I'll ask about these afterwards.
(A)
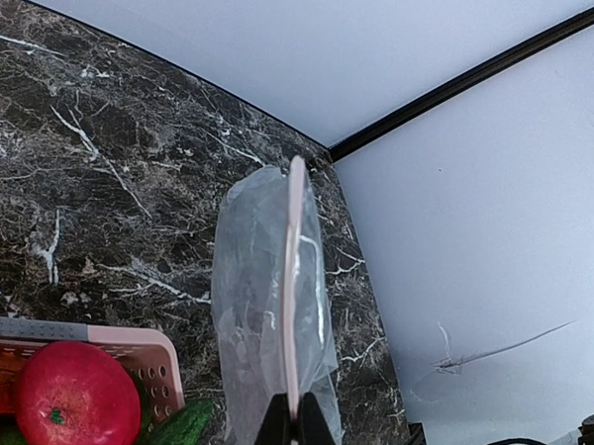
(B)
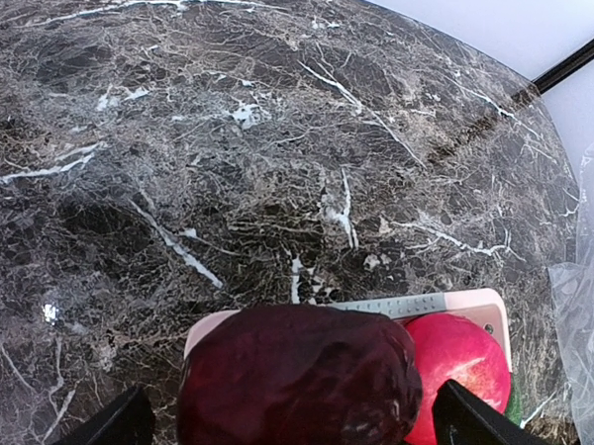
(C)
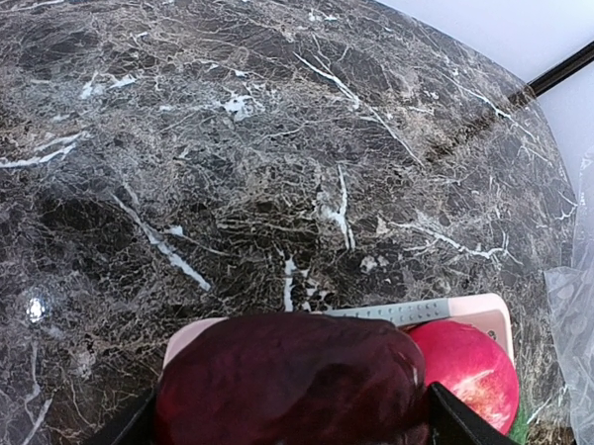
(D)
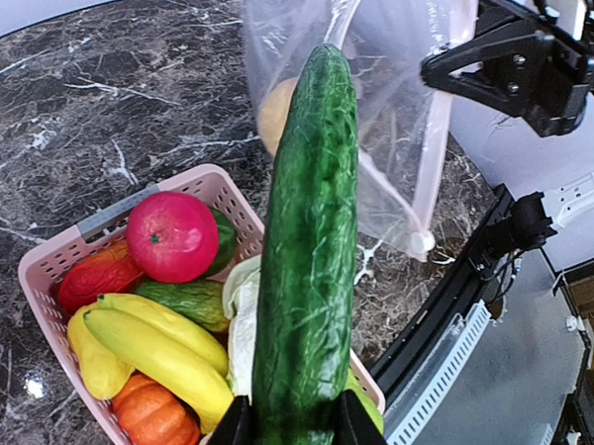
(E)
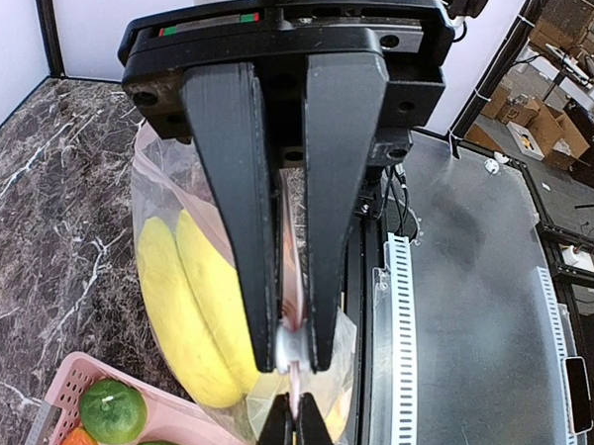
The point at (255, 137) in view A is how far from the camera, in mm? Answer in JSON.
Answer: {"estimate_mm": 586}
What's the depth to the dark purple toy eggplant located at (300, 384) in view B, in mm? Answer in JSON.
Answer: {"estimate_mm": 83}
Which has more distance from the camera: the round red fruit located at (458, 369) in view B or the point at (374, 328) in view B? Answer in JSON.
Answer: {"estimate": "round red fruit located at (458, 369) in view B"}
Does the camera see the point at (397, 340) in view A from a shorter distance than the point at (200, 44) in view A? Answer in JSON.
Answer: {"estimate": false}
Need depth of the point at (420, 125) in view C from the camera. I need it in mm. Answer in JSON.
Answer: {"estimate_mm": 345}
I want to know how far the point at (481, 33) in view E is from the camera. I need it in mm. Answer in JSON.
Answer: {"estimate_mm": 544}
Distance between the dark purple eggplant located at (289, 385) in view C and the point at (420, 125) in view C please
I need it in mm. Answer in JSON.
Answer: {"estimate_mm": 336}
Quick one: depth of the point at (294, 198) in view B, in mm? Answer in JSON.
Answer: {"estimate_mm": 263}
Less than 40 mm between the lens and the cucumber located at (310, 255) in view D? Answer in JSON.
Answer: {"estimate": false}
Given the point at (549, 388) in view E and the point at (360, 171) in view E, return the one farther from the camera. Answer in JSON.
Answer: {"estimate": "point at (549, 388) in view E"}
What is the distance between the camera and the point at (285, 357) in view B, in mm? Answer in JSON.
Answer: {"estimate_mm": 89}
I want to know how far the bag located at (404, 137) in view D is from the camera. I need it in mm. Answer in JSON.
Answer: {"estimate_mm": 215}
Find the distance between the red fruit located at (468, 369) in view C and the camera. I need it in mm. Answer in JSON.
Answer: {"estimate_mm": 123}
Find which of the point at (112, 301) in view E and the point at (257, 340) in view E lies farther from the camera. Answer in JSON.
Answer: {"estimate": "point at (112, 301) in view E"}
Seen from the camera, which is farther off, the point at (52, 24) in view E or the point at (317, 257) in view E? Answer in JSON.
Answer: {"estimate": "point at (52, 24) in view E"}
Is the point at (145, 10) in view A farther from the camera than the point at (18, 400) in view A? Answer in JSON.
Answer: {"estimate": true}
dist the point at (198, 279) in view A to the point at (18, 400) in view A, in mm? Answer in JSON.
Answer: {"estimate_mm": 258}
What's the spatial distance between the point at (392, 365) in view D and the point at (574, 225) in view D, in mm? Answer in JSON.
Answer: {"estimate_mm": 602}
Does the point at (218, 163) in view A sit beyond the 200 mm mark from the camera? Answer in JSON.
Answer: {"estimate": true}
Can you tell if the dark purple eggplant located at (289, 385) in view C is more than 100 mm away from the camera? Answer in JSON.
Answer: {"estimate": false}
